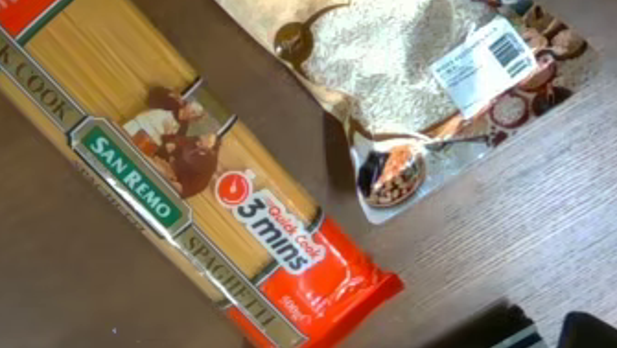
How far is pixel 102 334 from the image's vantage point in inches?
14.70

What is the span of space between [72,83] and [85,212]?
3.48 inches

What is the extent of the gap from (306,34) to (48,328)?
0.239m

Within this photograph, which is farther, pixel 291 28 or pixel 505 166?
pixel 505 166

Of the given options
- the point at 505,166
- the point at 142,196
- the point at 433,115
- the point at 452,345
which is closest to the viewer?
the point at 142,196

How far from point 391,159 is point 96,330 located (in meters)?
0.210

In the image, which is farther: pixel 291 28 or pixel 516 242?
pixel 516 242

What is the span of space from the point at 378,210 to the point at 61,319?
0.673 feet

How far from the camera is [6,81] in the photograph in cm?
29.5

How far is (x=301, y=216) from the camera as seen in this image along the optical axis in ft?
1.128

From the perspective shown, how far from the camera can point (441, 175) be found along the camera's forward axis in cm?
35.2

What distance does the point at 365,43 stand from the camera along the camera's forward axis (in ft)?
1.101

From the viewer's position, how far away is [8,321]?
1.188 ft

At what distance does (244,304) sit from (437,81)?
0.167 meters

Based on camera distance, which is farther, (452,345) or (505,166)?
(452,345)

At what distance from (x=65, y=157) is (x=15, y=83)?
0.059 meters

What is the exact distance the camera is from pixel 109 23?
0.296 meters

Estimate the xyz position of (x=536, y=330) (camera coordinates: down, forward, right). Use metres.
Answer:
(0.097, 0.395, 0.142)

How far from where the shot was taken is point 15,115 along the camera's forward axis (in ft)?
1.077

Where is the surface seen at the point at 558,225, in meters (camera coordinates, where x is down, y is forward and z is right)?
(0.032, 0.399, 0.159)

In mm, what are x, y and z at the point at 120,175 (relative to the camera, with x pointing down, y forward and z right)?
(1, 314, -101)

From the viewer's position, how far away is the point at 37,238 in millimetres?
350

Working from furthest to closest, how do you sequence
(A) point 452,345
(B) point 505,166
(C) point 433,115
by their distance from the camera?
(A) point 452,345, (B) point 505,166, (C) point 433,115
